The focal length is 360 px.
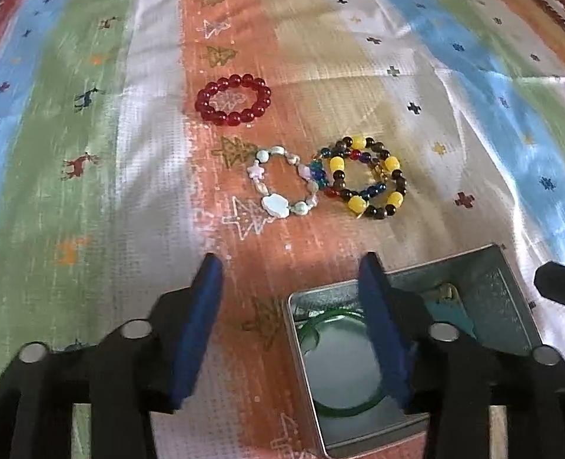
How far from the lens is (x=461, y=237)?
0.279 meters

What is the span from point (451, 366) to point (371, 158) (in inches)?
10.54

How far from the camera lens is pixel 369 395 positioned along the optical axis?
0.216 metres

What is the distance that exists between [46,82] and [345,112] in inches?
13.09

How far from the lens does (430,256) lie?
0.884 ft

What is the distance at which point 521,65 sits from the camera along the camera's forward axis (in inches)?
16.67

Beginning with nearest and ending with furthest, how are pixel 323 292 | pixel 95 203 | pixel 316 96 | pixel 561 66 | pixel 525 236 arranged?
1. pixel 323 292
2. pixel 95 203
3. pixel 525 236
4. pixel 316 96
5. pixel 561 66

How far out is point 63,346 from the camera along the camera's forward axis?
20.6cm

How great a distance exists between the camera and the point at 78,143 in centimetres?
28.5

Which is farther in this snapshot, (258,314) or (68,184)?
(68,184)

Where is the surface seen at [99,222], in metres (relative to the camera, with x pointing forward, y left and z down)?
(0.254, 0.140, -0.002)

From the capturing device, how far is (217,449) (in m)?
0.190

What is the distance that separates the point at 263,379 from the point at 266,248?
93 mm

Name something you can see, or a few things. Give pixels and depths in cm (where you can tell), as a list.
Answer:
- green bangle (342,405)
- white stone bracelet (283,181)
- red bead bracelet (233,99)
- open metal tin (507,293): 19.4 cm
- yellow-and-dark bead bracelet (363,178)

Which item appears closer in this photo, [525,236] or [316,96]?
[525,236]

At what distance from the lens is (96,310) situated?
0.222m

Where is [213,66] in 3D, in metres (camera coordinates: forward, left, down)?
(0.352, 0.075, -0.171)

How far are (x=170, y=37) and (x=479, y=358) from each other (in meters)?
0.431
